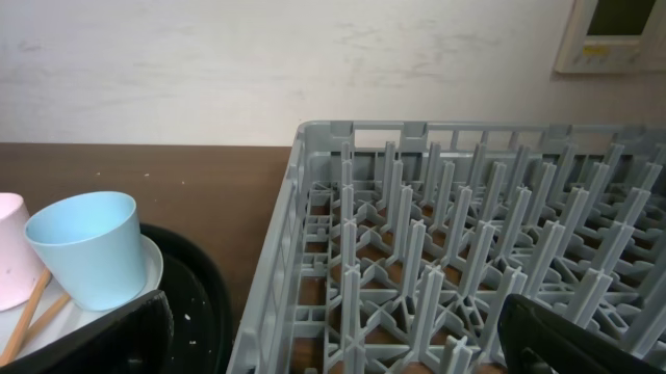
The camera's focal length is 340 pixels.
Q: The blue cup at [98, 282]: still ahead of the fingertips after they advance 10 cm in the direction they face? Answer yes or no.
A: yes
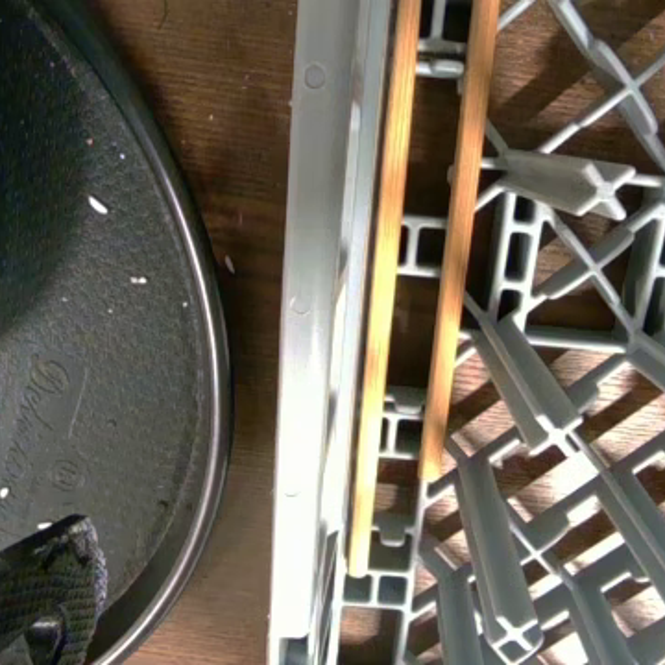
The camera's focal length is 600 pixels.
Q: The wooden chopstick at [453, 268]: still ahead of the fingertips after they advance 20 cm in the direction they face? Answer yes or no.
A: no
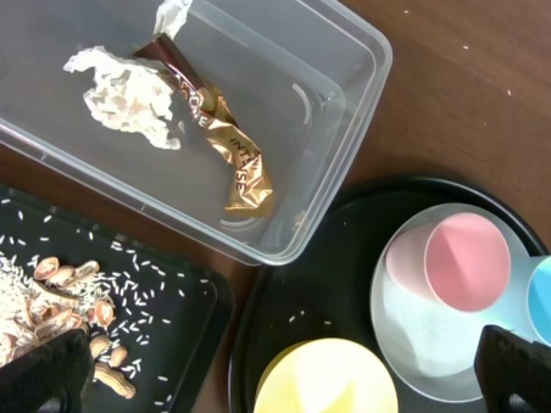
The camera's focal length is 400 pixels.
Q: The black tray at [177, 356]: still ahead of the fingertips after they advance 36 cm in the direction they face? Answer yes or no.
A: no
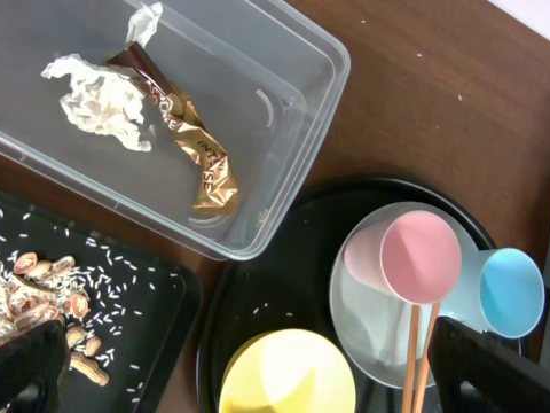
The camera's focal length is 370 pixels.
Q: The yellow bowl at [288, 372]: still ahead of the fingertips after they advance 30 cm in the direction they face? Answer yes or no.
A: no
